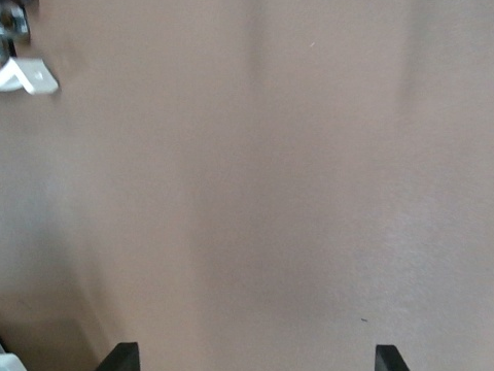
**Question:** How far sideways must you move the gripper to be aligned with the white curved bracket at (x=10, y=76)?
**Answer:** 7.6 in left

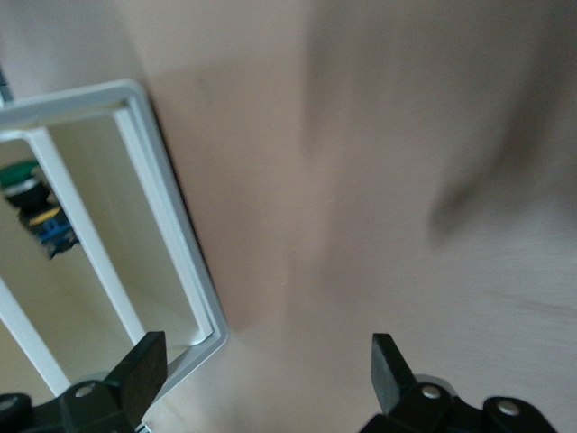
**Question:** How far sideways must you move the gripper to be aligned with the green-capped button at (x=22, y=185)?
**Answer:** 7.9 in left

